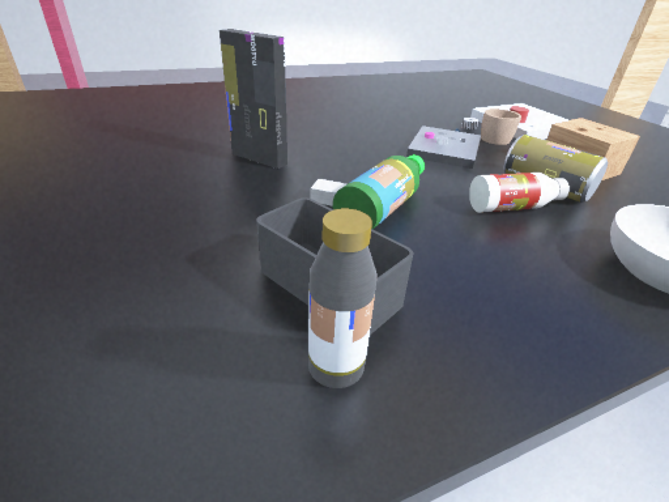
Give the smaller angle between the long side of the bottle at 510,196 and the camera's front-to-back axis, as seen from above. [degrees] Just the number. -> 76
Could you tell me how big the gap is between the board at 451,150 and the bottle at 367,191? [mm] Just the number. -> 101
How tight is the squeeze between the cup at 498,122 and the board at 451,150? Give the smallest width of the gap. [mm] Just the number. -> 16
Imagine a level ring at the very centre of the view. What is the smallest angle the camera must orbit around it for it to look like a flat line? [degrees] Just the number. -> 35
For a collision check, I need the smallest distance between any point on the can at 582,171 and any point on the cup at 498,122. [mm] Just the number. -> 110
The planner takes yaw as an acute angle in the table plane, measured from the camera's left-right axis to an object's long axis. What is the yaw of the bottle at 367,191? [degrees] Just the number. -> 56
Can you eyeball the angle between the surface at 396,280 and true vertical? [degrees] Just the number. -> 0
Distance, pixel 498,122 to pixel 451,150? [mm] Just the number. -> 134
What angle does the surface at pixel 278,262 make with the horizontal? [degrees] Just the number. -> 90
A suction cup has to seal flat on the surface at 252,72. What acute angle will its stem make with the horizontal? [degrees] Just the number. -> 0
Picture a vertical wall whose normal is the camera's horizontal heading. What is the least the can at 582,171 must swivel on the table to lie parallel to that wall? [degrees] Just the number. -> 46
